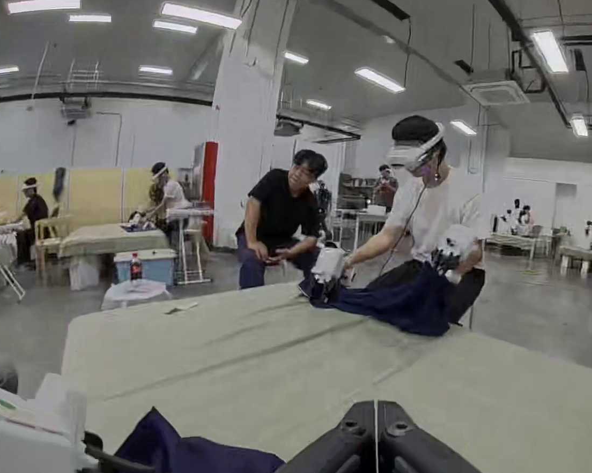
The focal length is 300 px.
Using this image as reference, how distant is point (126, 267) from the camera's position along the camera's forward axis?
8.527 ft

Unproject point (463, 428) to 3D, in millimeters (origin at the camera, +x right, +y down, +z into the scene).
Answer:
(284, 348, 412)

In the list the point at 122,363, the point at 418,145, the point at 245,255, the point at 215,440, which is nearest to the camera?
the point at 215,440

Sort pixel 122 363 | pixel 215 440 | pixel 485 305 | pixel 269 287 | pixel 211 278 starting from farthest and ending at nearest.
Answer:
pixel 211 278
pixel 485 305
pixel 269 287
pixel 122 363
pixel 215 440

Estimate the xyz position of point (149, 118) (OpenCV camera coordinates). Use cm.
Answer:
(-443.7, -343.4, 812.9)

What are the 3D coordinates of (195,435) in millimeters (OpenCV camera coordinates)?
(-193, 327, 441)

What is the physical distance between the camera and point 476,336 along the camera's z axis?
81.8 cm

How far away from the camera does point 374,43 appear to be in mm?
6918

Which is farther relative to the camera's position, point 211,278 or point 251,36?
point 251,36

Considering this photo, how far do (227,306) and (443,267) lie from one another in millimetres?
766

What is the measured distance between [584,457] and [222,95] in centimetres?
535.1

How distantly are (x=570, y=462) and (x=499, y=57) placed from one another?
8.88 m

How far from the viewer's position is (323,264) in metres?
1.18

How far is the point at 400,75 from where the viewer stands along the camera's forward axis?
8.33 metres

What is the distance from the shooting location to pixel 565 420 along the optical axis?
35.5cm

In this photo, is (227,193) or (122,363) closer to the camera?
(122,363)

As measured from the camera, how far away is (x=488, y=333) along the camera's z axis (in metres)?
1.89

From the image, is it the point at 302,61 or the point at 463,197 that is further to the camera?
the point at 302,61

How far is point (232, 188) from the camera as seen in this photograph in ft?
15.91

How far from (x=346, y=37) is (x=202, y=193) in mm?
5568

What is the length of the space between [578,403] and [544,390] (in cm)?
9.3

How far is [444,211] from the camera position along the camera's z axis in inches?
47.22

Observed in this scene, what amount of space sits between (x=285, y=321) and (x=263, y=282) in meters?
0.90
